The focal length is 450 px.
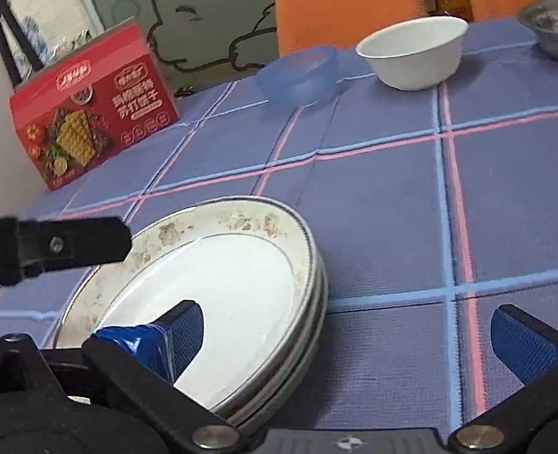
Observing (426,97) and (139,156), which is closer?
(426,97)

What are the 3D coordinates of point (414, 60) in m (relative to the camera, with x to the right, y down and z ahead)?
(0.120, -0.151, 0.378)

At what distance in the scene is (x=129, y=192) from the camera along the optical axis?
1.612 ft

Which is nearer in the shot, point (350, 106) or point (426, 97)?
point (426, 97)

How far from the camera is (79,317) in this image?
27.4cm

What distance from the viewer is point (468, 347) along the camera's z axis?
18.9cm

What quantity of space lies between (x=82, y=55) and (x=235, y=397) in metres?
0.571

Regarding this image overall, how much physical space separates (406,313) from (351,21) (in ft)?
2.834

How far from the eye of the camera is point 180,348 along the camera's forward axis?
0.402 feet

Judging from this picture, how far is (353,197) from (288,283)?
0.101m

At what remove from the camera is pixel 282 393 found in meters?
0.193

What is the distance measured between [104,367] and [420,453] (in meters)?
0.058

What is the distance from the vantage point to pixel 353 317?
0.766 feet

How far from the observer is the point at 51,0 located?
1.681m

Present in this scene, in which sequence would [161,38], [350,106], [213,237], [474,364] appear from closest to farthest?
[474,364]
[213,237]
[350,106]
[161,38]

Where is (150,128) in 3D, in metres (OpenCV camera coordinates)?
(-0.186, -0.137, 0.619)

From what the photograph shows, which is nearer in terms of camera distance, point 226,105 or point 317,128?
point 317,128

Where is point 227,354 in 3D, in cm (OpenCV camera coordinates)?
(-2.9, 6.8, 23.7)

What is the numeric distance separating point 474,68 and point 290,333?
353 millimetres

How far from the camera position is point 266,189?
0.376 meters

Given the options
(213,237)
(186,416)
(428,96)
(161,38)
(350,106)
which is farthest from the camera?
(161,38)

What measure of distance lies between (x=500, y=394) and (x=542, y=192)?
0.457ft

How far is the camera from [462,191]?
0.900 ft
